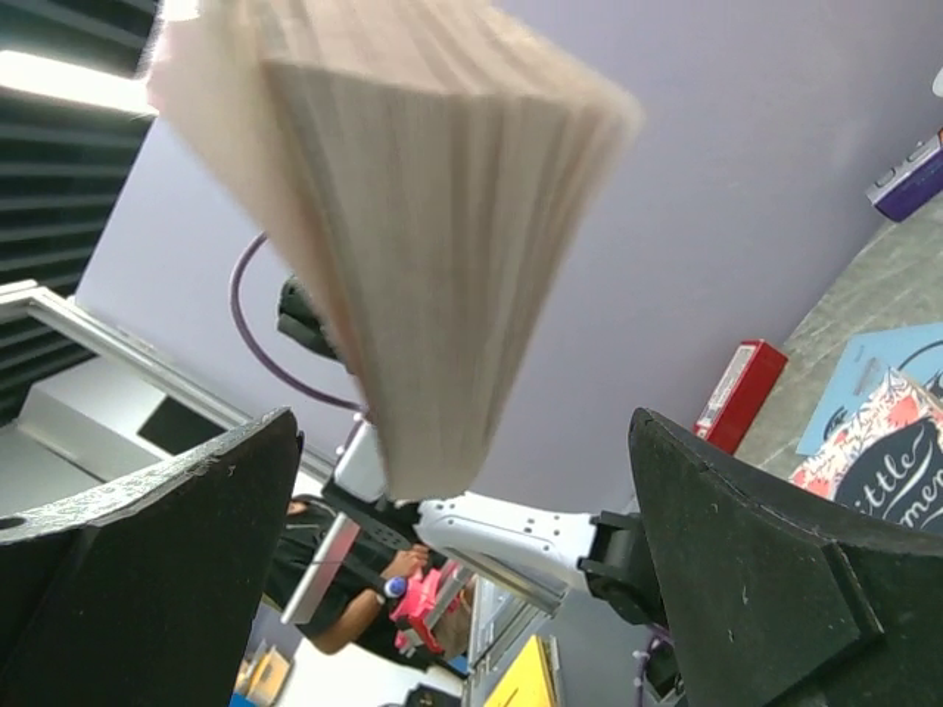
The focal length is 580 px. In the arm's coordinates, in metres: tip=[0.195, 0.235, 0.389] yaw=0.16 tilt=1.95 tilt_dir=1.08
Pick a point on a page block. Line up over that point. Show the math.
Page block: at (414, 221)
Where the gripper would land: (466, 424)
Error right in the image: about 0.035 m, after correcting for the viewing angle (in raw pixels, the point is left of the landing spot)
Error up in the image: about -0.045 m, after correcting for the viewing angle (in raw pixels, the point is above the landing spot)
Image right, in the arm's axes = (cos(yaw), sin(yaw)) = (cos(0.16), sin(0.16)) = (0.987, 0.159)
Image up, in the arm's axes = (-sin(yaw), cos(yaw)) = (-0.159, 0.987)
Move = error right * image right + error up * image up = 0.035 * (0.987, 0.159) + (-0.045) * (-0.159, 0.987) = (0.042, -0.039) m
Goal = tip + move = (0.195, 0.235) + (0.042, -0.039) = (0.237, 0.196) m
Distance to move = sqrt(0.042^2 + (-0.039)^2) = 0.057 m
Lined up before moving (within 0.02 m)? 0.057 >= 0.02, so no
